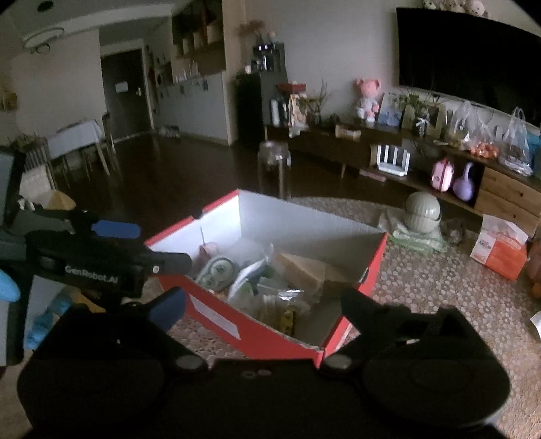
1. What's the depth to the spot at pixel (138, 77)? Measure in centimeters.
About 401.8 cm.
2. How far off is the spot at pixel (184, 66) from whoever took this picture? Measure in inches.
About 133.6 in.
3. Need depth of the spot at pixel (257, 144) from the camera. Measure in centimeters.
About 266.0 cm.
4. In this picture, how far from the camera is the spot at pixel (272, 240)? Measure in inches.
About 18.6 in.
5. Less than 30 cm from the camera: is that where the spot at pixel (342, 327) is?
Yes.
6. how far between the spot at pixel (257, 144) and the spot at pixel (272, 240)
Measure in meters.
About 2.397 m.
